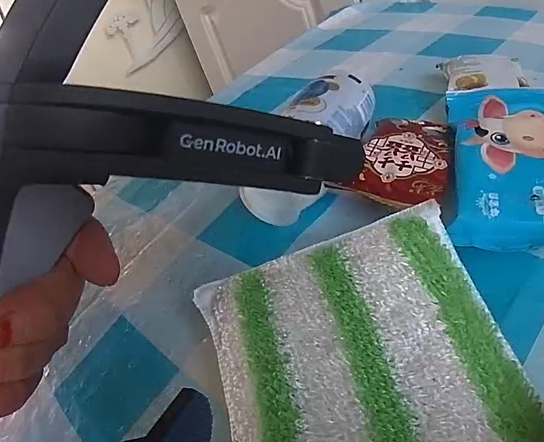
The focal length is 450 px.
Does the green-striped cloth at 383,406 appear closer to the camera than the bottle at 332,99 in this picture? Yes.
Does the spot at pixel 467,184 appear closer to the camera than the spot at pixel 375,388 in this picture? No.
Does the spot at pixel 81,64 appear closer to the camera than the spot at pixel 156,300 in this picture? No.
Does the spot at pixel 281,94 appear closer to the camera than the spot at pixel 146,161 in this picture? No.
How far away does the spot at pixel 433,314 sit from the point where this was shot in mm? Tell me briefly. It's roughly 131 millimetres from the lens.
